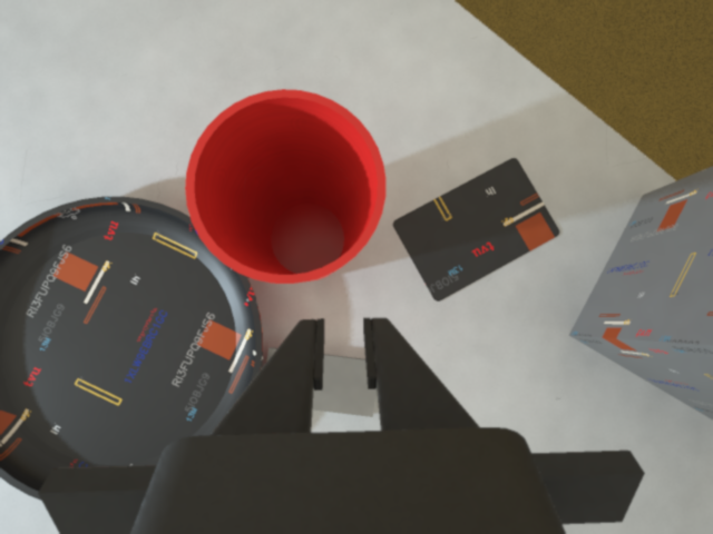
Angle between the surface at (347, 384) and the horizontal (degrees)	0
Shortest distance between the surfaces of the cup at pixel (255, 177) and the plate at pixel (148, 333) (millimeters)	13
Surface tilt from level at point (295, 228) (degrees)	0
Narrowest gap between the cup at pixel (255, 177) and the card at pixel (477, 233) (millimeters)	26
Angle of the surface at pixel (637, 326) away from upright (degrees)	0
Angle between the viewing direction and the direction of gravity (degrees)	7
